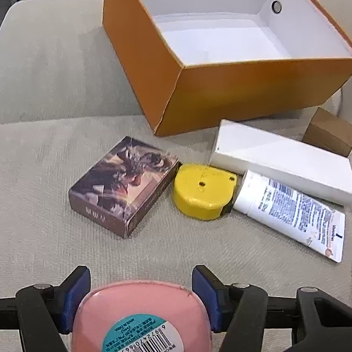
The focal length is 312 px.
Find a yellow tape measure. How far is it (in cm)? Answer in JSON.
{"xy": [204, 191], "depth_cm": 24.2}
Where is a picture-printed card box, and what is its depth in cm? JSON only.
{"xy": [124, 187], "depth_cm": 23.3}
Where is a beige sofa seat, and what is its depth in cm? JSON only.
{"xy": [9, 187], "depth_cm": 25.4}
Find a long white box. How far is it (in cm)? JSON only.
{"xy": [285, 166], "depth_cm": 25.7}
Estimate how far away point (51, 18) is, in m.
0.39
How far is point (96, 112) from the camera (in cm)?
36.9
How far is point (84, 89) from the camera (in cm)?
36.3
